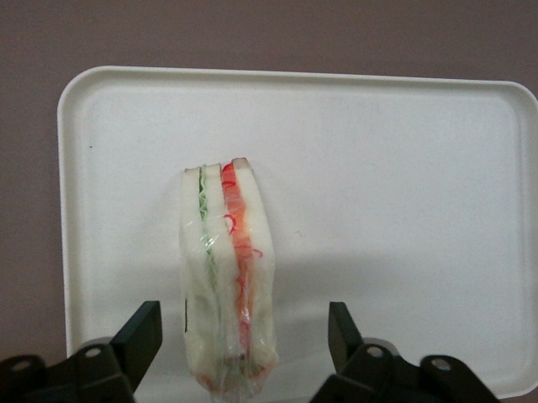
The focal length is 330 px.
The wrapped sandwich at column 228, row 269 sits 0.166 meters from the camera.
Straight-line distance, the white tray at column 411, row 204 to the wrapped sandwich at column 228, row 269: 0.175 meters.
